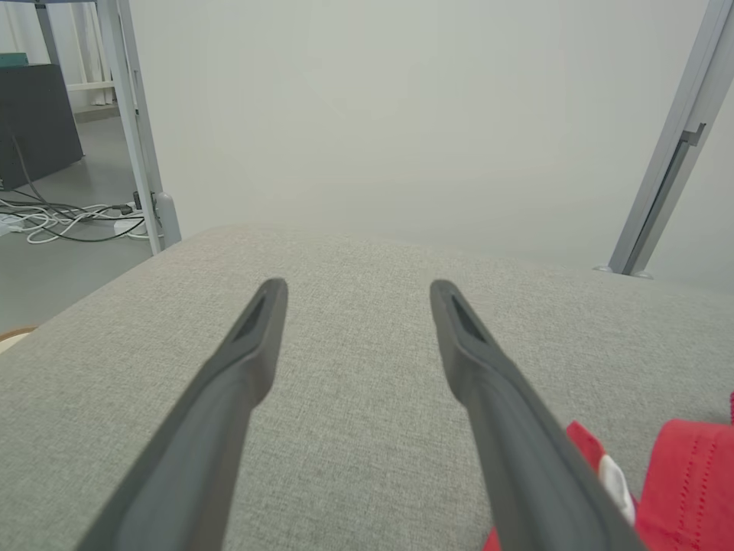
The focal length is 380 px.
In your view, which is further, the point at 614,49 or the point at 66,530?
the point at 614,49

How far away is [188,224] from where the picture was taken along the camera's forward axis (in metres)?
0.92

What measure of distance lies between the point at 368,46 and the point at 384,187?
24.4cm

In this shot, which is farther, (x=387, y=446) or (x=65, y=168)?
(x=65, y=168)

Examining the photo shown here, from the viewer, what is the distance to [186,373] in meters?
0.25

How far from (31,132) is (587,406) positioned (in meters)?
2.18

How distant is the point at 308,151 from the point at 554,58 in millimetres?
452

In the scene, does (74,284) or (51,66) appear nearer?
(74,284)

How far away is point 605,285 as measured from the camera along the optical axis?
1.245 ft

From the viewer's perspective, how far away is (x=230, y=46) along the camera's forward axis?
2.228 ft

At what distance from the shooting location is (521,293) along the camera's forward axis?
35.4 centimetres

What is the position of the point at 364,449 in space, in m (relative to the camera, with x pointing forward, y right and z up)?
(0.209, -0.001, -0.096)

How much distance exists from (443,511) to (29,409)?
254 millimetres

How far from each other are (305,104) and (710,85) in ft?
2.12

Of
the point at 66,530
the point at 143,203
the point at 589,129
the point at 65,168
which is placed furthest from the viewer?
the point at 65,168

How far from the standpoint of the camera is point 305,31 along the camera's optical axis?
0.63m

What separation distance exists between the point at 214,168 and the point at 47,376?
0.66 meters

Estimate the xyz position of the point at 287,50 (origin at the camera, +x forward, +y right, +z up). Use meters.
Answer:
(0.655, -0.142, 0.403)

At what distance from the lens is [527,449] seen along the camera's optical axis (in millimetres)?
63

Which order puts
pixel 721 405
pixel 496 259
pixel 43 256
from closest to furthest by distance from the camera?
pixel 721 405 < pixel 496 259 < pixel 43 256

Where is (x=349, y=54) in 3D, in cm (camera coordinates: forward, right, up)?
(63.1, -3.0, 38.0)

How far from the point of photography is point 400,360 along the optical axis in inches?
10.49

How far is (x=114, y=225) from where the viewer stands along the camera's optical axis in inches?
52.28
